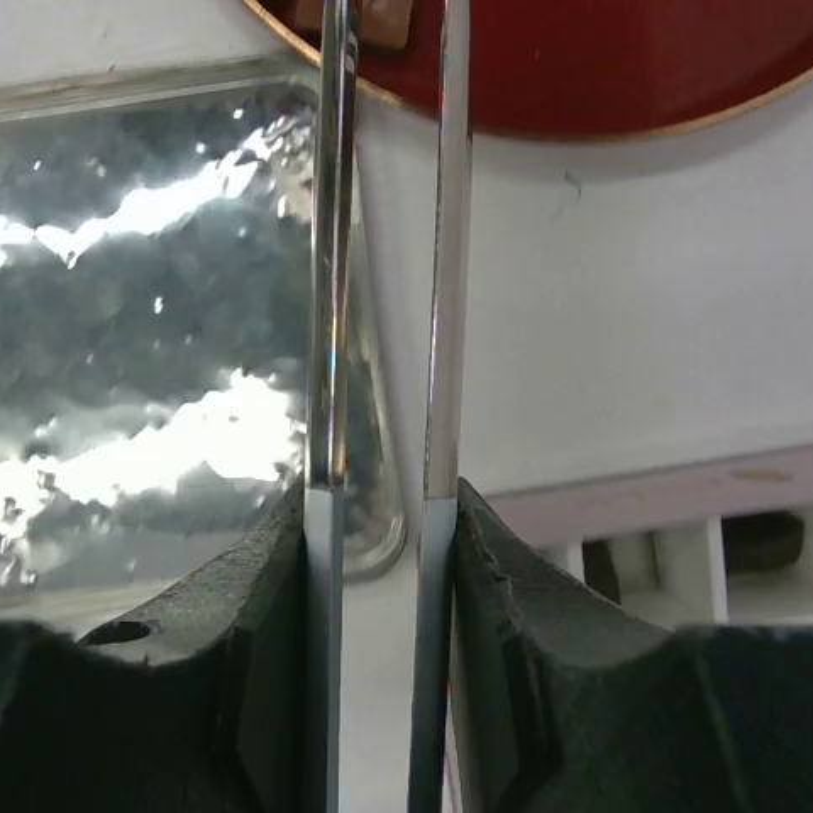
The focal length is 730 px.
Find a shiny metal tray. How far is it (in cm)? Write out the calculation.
Pixel: (60, 227)
Endpoints: (50, 87), (121, 593)
Span in pixels = sqrt((121 - 50)^2 + (593 - 87)^2) = 511 px
True span ≈ 18.1 cm
Distance from the camera = focal length * true span / span in pixels = 730 * 18.1 / 511 = 25.9 cm
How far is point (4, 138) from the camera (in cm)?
24.9
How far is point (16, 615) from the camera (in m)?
0.270
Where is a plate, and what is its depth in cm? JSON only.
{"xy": [593, 68], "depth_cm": 25.4}
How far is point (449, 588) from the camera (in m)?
0.116
